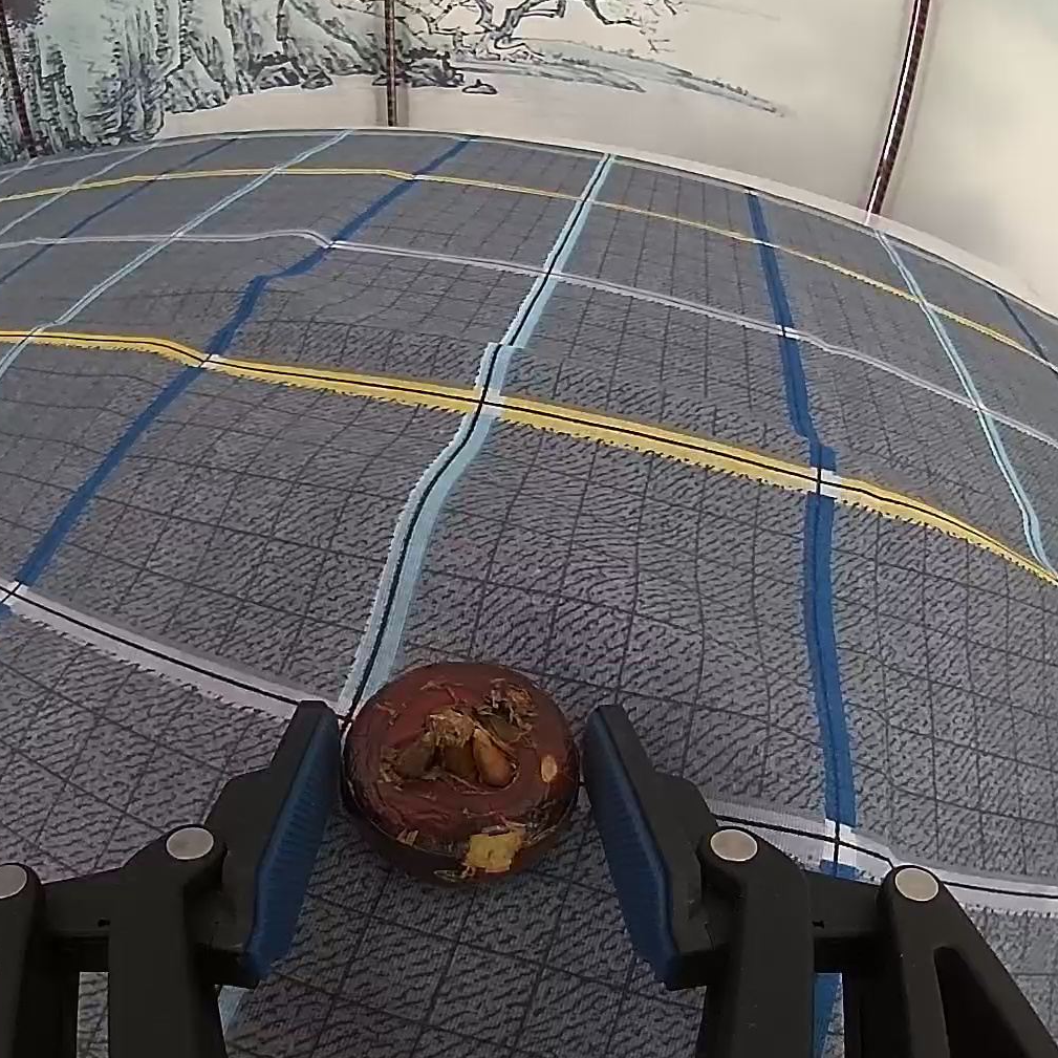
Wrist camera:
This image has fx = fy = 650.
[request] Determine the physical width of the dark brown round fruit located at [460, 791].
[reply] about 41mm
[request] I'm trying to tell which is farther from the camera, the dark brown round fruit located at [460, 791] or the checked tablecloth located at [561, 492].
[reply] the checked tablecloth
